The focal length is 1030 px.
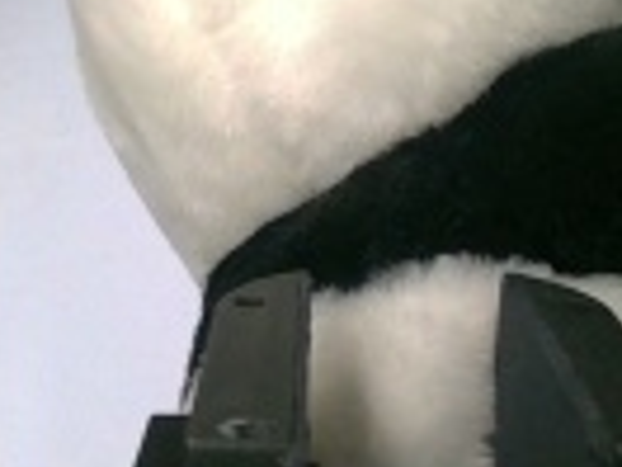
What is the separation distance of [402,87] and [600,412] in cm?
6.9

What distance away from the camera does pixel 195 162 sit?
0.491ft

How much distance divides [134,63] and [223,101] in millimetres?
18

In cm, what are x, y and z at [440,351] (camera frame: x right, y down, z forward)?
(1.4, 1.3, 10.9)

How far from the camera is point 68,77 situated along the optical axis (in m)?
0.272

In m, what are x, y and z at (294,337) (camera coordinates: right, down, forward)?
(-0.001, 0.009, 0.089)

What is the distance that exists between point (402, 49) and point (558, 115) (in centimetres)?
2.3

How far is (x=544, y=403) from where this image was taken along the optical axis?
0.277 feet

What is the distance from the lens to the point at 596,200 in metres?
0.100

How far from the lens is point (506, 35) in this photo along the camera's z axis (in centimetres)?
13.4

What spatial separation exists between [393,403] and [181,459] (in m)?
0.035

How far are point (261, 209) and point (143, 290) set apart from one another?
10.7 centimetres

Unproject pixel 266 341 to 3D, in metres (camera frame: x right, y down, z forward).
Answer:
(-0.004, 0.009, 0.089)

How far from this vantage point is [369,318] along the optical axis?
0.122m

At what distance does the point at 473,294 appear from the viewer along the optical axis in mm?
111

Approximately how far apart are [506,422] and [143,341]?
0.516ft

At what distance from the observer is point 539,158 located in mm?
122

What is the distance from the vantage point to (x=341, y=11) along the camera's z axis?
0.445 feet
